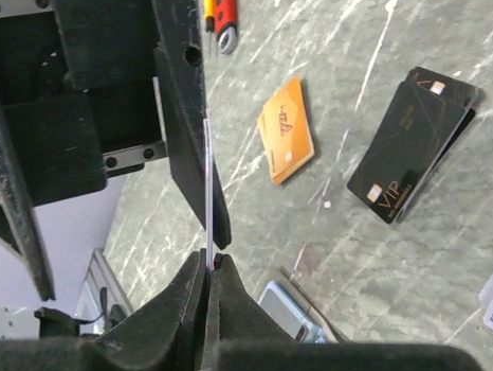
For a grab at the centre of this view, which way should the robot correct to get the black card located at x=421, y=121, right or left?
A. left
B. right
B. right

In a top-bottom mirrored copy of this photo, which side shows the black card located at x=421, y=121, right or left?
A. left
B. right
B. right

